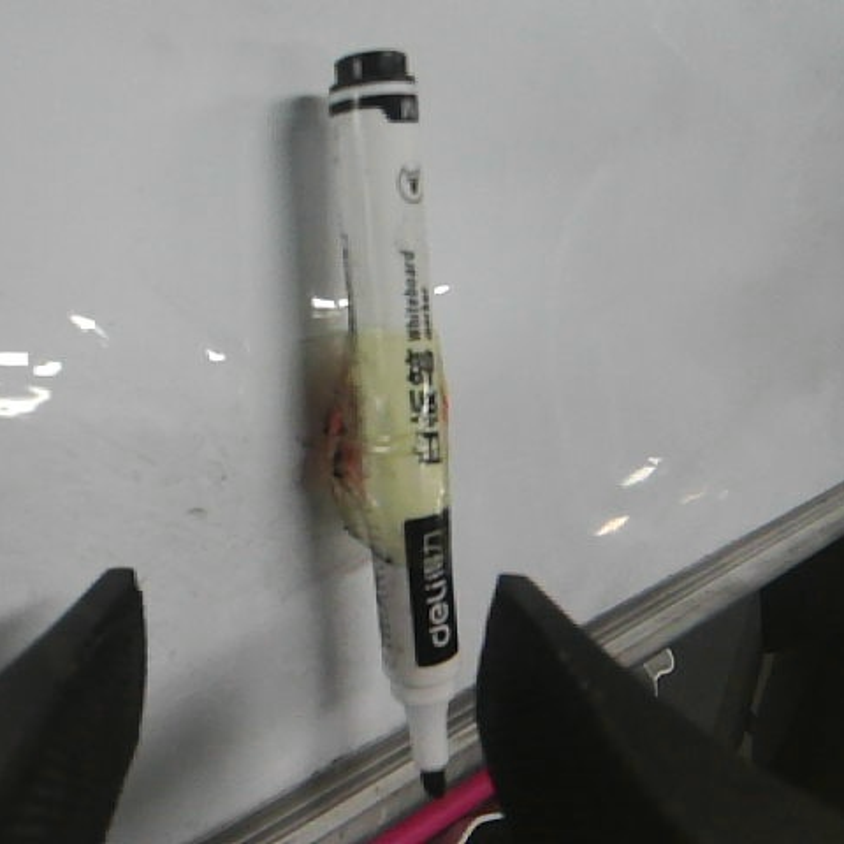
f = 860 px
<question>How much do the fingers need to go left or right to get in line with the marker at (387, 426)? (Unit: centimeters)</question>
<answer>1.3cm right</answer>
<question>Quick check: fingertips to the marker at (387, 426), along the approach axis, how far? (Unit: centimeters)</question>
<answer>4.2cm</answer>
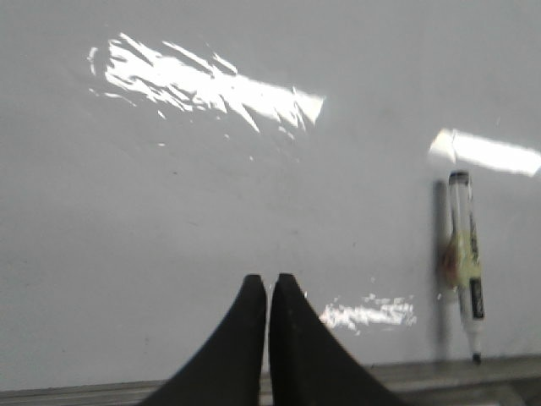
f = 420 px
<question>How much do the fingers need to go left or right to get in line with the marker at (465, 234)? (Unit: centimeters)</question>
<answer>14.1cm right</answer>
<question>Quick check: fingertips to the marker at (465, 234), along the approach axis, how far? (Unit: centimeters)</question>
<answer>16.8cm</answer>
